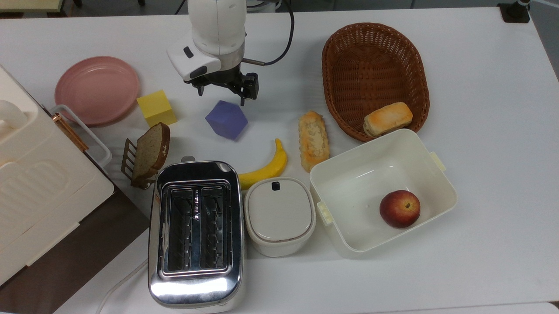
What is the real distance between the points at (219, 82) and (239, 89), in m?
0.069
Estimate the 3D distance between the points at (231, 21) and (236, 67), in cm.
14.3
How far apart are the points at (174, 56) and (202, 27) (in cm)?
9.3
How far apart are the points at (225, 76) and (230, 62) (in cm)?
4.9
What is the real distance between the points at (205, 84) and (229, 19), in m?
0.238
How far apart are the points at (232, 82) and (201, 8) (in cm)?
22.6
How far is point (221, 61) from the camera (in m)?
0.647
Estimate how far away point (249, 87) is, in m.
0.762
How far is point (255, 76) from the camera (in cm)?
75.5
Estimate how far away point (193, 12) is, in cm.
55.9
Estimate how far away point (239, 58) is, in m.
0.669
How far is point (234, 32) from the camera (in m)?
0.590
